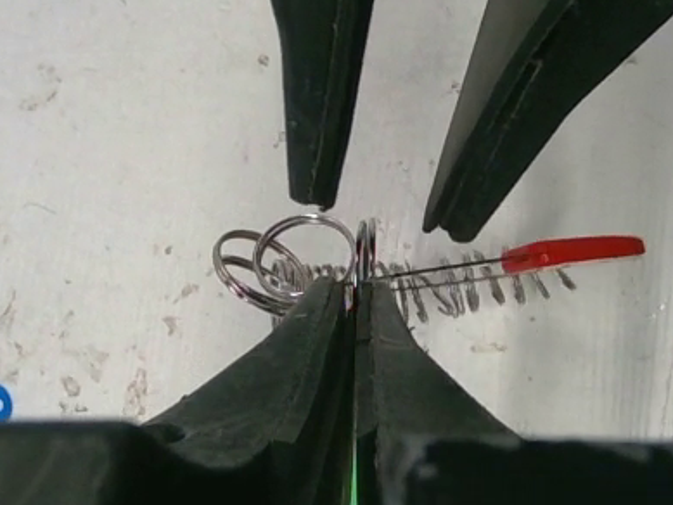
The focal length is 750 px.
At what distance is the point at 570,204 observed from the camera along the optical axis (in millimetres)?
296

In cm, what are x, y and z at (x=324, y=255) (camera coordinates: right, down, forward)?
(-0.5, 0.1, 32.9)

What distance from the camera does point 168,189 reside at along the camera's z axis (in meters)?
0.340

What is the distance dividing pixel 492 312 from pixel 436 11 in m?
0.129

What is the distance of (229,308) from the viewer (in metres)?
0.330

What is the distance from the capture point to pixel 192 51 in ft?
1.117

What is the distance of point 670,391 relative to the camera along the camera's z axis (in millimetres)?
284

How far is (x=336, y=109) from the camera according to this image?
4.49 inches

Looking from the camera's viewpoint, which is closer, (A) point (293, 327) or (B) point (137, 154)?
(A) point (293, 327)

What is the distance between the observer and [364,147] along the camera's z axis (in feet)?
1.045

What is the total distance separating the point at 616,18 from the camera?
0.302 ft

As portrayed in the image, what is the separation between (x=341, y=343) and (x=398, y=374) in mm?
29

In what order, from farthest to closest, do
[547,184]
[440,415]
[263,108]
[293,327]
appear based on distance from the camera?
[263,108] → [547,184] → [293,327] → [440,415]

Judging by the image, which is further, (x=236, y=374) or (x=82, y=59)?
(x=82, y=59)

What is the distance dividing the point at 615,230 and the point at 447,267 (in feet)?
0.224

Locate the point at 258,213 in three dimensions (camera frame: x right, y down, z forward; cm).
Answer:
(-3.3, -1.7, 32.9)

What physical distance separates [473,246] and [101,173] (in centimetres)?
17.3

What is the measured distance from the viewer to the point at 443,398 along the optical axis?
8.7 centimetres

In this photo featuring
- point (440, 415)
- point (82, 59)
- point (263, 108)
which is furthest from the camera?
point (82, 59)

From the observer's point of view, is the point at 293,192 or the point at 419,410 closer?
the point at 419,410

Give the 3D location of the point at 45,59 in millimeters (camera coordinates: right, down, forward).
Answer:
(-138, -92, 359)

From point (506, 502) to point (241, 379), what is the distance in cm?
6.6

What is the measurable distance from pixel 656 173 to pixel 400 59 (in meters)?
0.115
